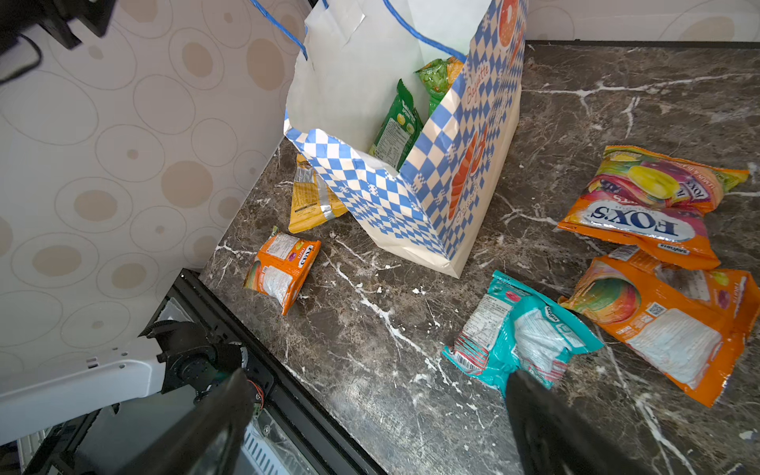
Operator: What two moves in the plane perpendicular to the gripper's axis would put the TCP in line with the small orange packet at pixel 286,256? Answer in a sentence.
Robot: The alignment correction needed for the small orange packet at pixel 286,256 in gripper coordinates is 177 mm to the left and 169 mm down.
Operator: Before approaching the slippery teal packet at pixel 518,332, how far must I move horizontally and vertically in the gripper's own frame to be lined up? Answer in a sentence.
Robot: You'd move 167 mm to the right and 152 mm down.
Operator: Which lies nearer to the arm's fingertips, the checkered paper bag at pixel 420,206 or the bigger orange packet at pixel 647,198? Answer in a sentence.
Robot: The checkered paper bag — that one's closer.
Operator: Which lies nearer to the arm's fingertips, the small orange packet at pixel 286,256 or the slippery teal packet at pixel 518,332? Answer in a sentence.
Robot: The slippery teal packet — that one's closer.
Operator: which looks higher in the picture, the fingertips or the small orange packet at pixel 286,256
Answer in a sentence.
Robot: In the picture, the small orange packet at pixel 286,256 appears higher than the fingertips.
